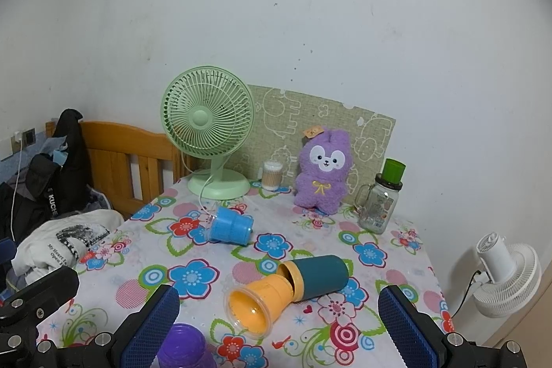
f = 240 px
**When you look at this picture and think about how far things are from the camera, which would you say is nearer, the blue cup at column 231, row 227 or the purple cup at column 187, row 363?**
The purple cup is nearer the lens.

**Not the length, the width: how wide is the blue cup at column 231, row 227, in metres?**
I'd estimate 0.073 metres.

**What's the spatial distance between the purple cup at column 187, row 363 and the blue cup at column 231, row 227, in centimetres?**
About 27.6 centimetres apart.

